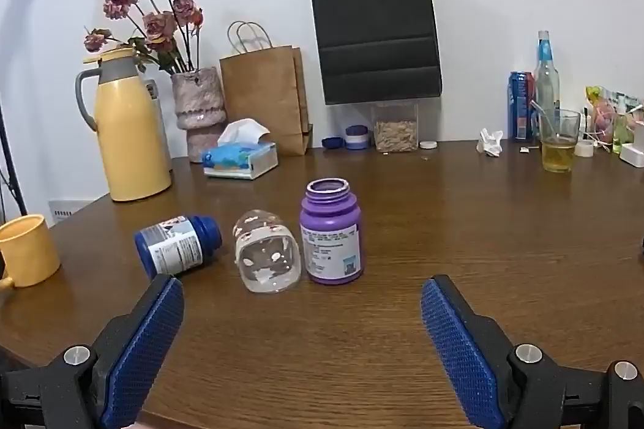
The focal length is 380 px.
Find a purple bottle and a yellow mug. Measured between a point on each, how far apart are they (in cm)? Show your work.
Purple bottle: at (330, 215), depth ≈ 35.9 cm
Yellow mug: at (24, 242), depth ≈ 40.2 cm
Gap across the image ≈ 40.7 cm
Depth gap = 40.2 - 35.9 = 4.3 cm
Total distance = sqrt(gap across the image^2 + depth gap^2) = sqrt(40.7^2 + 4.3^2) = 40.9 cm
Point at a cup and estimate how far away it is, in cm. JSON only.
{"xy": [561, 123], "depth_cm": 56.2}
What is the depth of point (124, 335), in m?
0.081
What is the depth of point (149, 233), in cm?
40.2
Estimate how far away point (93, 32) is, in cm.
85.1
